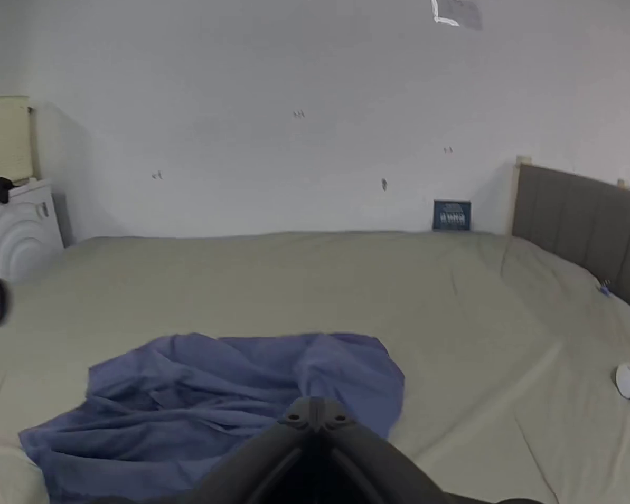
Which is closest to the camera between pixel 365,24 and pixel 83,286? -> Pixel 83,286.
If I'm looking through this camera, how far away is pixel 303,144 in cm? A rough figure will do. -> 115 cm.
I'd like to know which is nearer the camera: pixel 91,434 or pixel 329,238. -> Pixel 91,434.
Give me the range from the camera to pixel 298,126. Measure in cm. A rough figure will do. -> 112 cm.
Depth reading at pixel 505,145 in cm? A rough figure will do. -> 110 cm.
